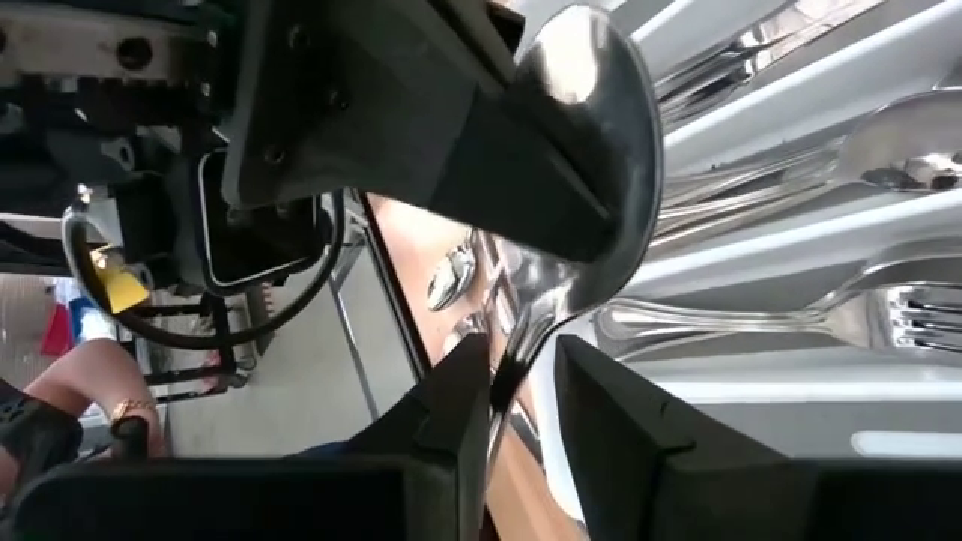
Operator question: is the fork at pixel x=896, y=317 to the gripper's left in this view? Reply YES or NO.

NO

If we only count the gripper's forward direction, how far is the fork at pixel x=896, y=317 from the fingertips? In m, please. Digits only.

0.071

What's the straight-line gap from fingertip to the spoon at pixel x=453, y=277? In m, please. Digits only.

0.292

